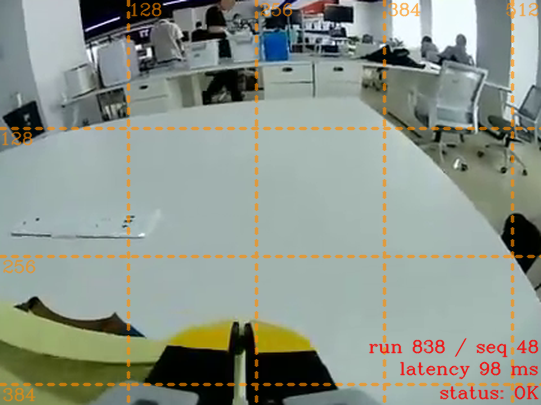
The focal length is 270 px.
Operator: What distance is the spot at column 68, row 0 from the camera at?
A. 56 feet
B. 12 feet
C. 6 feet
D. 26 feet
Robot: C.
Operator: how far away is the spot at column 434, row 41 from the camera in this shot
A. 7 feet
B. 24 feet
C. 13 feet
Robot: C.
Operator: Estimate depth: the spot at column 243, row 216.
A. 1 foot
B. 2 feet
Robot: A.
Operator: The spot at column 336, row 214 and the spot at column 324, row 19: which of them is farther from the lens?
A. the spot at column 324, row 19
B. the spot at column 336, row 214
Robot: A.
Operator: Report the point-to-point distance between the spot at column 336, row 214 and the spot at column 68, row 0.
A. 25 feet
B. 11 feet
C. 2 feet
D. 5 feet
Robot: B.
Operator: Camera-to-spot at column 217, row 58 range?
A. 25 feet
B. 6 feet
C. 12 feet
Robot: B.
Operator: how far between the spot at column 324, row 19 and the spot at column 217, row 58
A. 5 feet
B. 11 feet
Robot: B.
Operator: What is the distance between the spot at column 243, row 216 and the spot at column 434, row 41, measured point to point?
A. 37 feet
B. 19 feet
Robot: B.
